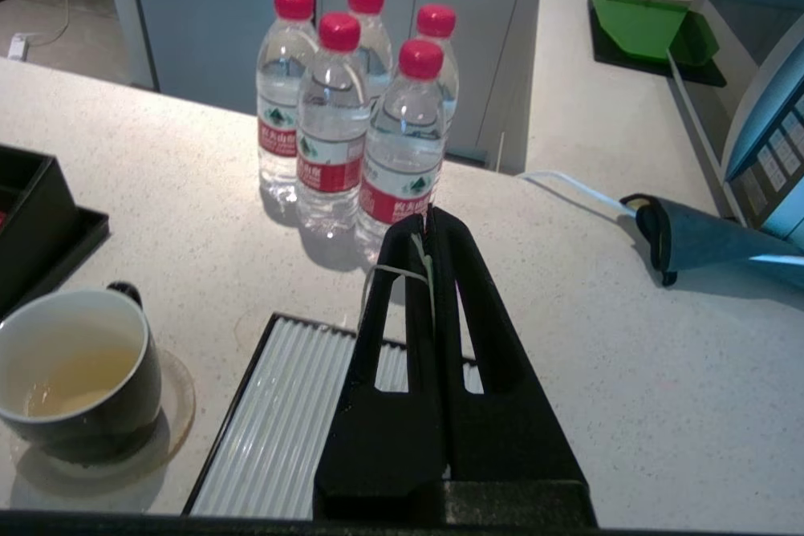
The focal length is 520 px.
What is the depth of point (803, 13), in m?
0.506
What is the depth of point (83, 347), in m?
0.339
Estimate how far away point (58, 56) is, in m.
2.130
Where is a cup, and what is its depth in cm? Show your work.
Location: (73, 328)
Edge pixels: (53, 294), (83, 464)
Apparent span = √((83 − 53)² + (464 − 294)²) = 173 px
Actual span ≈ 10.5 cm
Depth = focal length × actual span ÷ apparent span = 520 × 10.5 ÷ 173 = 31.6 cm
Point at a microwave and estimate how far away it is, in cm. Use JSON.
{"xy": [789, 119], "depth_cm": 50.0}
